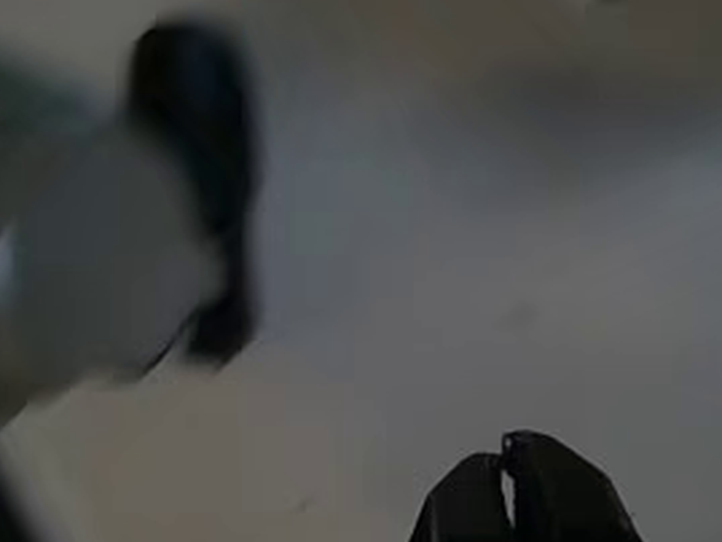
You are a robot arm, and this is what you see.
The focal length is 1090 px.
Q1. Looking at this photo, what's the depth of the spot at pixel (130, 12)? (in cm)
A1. 59.5 centimeters

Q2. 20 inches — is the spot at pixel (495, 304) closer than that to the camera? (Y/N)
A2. N

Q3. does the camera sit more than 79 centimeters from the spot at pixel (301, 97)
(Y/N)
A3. N

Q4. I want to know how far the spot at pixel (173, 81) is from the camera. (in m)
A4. 0.595 meters

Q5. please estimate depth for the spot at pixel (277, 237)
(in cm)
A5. 64.2 centimeters

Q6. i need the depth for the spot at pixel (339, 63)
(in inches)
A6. 24.1 inches

